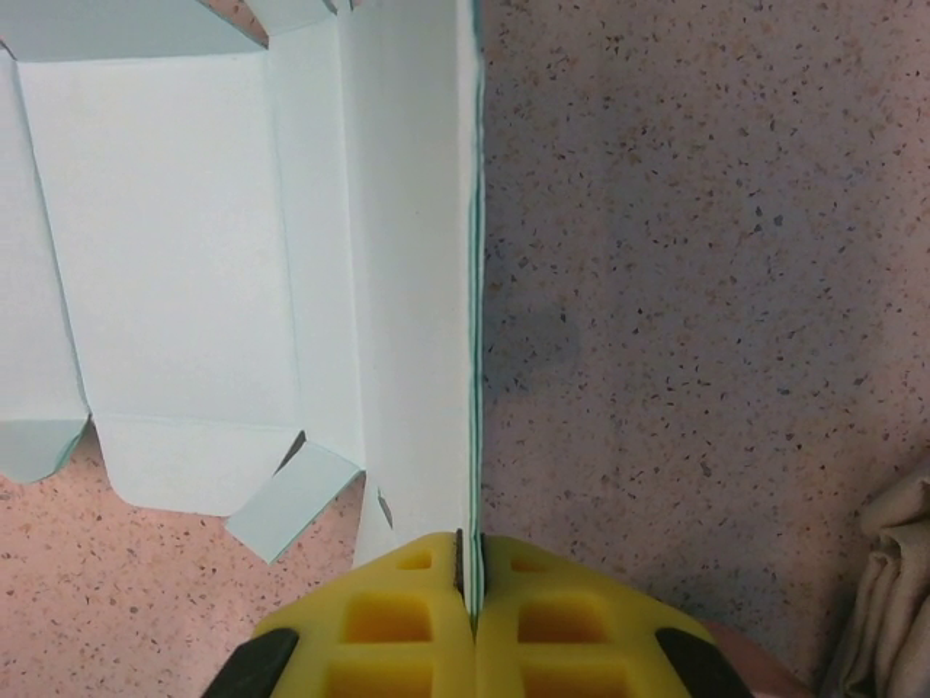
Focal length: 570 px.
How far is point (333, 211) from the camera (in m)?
0.20
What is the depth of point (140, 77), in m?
0.20
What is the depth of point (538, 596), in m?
0.07
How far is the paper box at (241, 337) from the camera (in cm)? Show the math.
True span ~ 17.5 cm
Edges: (241, 34), (241, 537)
Apparent span = 537 - 34 = 503 px
Distance = focal length * true span / apparent span = 570 * 17.5 / 503 = 19.8 cm
